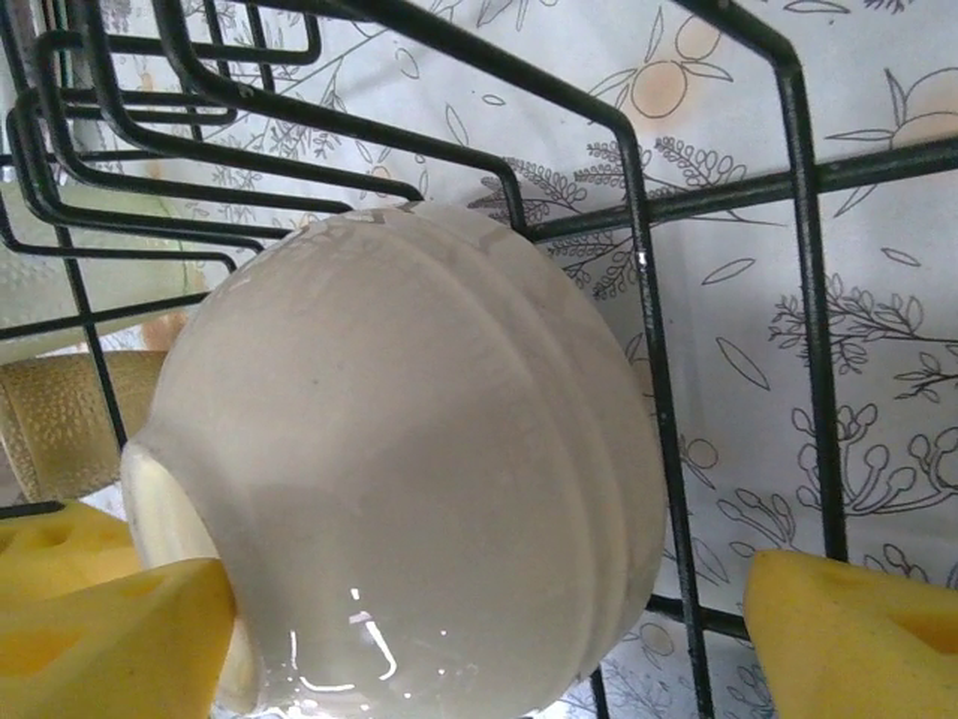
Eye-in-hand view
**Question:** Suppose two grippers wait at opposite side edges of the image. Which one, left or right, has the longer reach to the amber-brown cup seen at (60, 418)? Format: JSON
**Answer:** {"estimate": "right"}

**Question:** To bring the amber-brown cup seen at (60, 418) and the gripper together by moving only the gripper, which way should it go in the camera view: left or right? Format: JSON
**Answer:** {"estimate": "left"}

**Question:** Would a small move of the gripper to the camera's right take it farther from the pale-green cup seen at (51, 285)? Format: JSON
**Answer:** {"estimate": "yes"}

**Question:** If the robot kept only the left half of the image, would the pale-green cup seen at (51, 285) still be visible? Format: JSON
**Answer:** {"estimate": "yes"}

